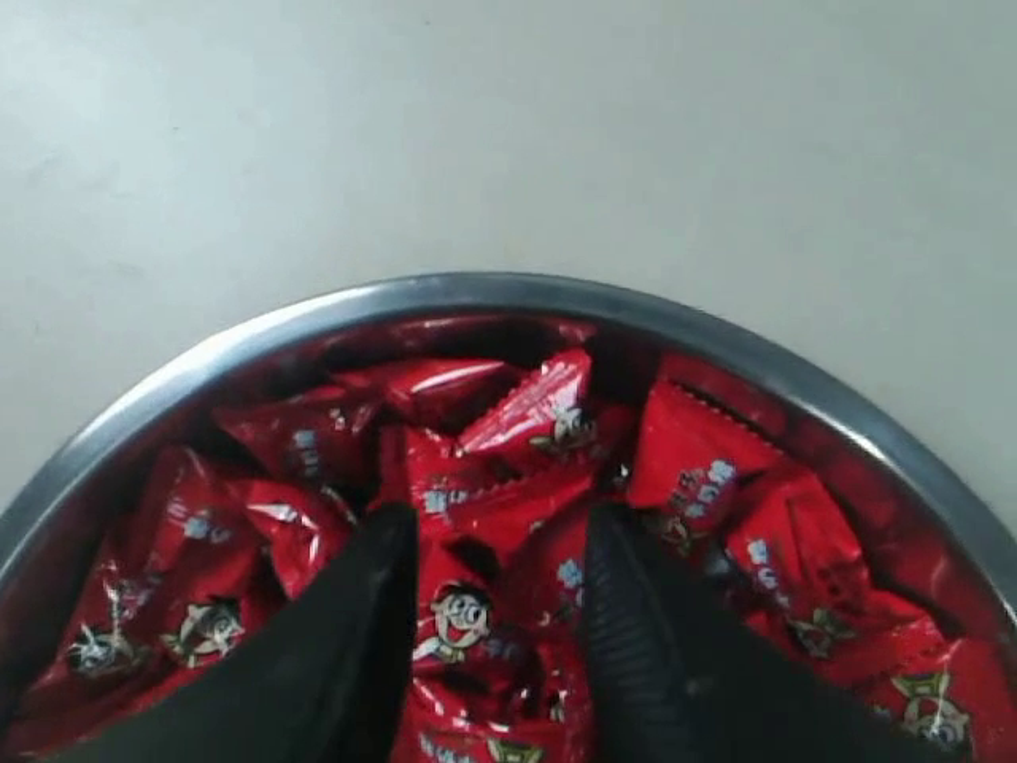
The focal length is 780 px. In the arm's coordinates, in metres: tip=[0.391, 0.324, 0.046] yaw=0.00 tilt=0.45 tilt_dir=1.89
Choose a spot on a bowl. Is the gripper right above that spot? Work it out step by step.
Bowl: at (901, 496)
Spot straight below the gripper: (525, 523)
Gap right in the image ~ 0.069 m
Gap up in the image ~ 0.008 m
Image right, in the arm's axes = (cos(yaw), sin(yaw)) = (cos(0.00), sin(0.00)) = (1.000, 0.000)
Image up, in the arm's axes = (-sin(yaw), cos(yaw)) = (0.000, 1.000)
Move = gap right * image right + gap up * image up = 0.069 * (1.000, 0.000) + 0.008 * (0.000, 1.000) = (0.069, 0.008) m
Target = tip + move = (0.391, 0.324) + (0.069, 0.008) = (0.460, 0.332) m
Distance to move = sqrt(0.069**2 + 0.008**2) = 0.069 m
Lined up (within 0.02 m)? 0.069 >= 0.02, so no
